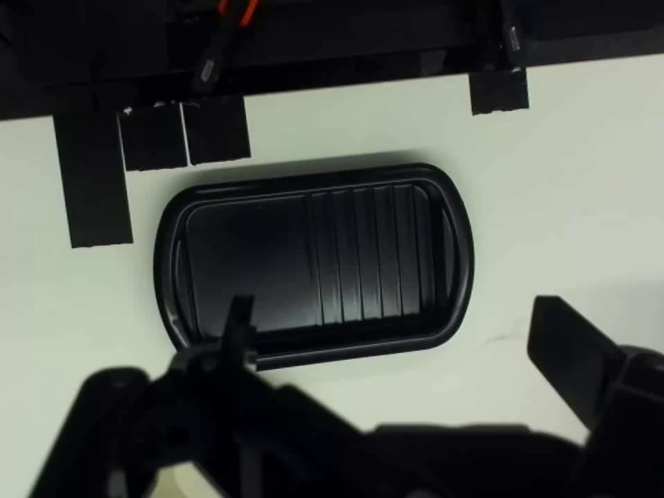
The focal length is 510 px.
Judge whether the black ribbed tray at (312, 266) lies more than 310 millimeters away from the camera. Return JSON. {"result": true}
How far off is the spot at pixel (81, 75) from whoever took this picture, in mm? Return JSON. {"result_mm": 404}
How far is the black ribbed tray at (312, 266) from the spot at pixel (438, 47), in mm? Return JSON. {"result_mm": 220}
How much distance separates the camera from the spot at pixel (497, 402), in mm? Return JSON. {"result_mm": 482}
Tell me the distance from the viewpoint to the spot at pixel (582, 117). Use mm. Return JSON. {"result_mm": 469}
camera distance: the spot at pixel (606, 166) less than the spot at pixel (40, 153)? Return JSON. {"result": false}
